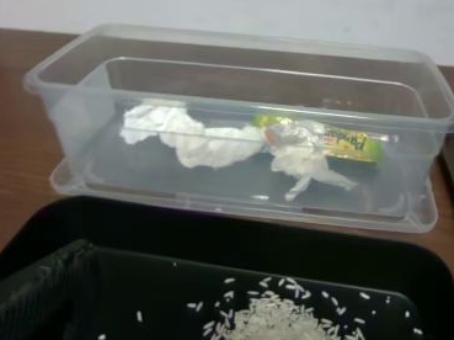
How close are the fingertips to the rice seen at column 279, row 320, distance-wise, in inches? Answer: About 7.2 in from the rice seen at column 279, row 320.
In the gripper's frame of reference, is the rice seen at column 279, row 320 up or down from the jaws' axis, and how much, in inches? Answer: Shift 6.0 in down.
